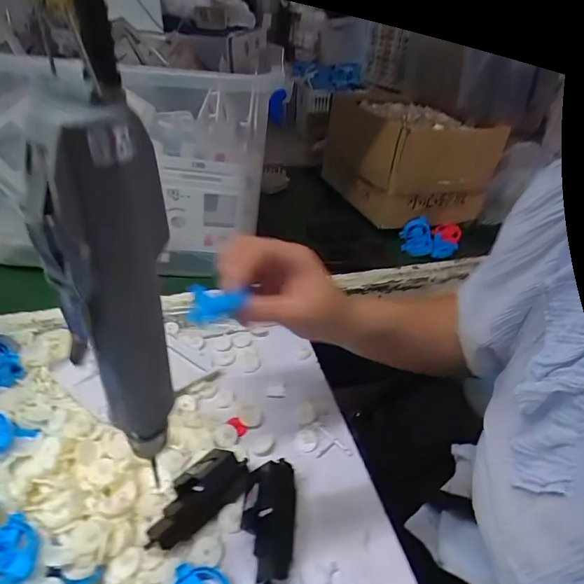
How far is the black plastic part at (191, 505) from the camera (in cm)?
36.9
